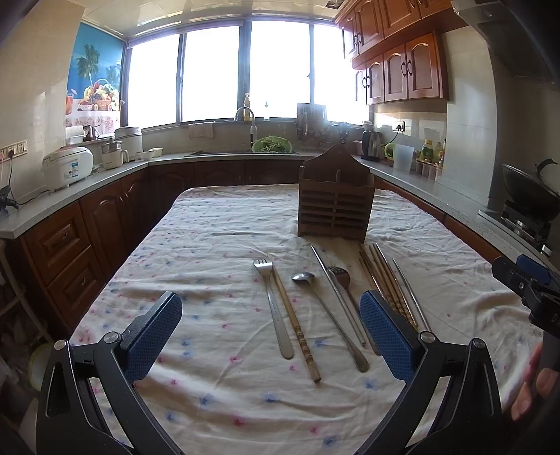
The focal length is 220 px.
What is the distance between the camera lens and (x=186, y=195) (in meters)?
0.666

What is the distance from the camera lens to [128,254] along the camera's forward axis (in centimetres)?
113.1

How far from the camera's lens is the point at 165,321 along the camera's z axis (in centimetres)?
8.6

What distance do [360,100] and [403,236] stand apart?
171.0 centimetres

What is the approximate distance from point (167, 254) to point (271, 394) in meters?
0.294

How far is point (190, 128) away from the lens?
1.713 m

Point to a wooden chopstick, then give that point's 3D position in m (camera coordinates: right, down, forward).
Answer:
[298, 326], at (0.033, 0.109, 0.227)

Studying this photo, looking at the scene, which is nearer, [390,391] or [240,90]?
[390,391]

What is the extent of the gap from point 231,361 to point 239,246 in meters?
0.230

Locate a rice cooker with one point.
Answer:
(69, 167)

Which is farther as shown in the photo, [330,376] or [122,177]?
[122,177]

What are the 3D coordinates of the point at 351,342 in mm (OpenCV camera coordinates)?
(91, 125, 204)

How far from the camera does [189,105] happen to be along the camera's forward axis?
1.804 m

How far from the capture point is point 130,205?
114.2cm

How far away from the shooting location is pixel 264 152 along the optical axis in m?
1.395

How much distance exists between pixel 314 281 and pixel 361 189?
19.4 centimetres

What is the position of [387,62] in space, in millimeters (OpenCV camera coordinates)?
(838, -1184, 1001)

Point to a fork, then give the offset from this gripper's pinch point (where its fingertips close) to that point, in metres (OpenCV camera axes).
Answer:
(272,308), offset (0.005, 0.062, 0.125)

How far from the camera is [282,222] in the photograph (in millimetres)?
489

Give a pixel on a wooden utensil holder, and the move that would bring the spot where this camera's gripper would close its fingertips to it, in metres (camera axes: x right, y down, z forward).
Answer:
[334,203], offset (0.123, -0.084, 0.264)

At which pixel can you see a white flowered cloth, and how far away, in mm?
(210, 245), 391 mm

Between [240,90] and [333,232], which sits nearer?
[333,232]

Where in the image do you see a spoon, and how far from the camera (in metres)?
(357,359), 0.182 metres
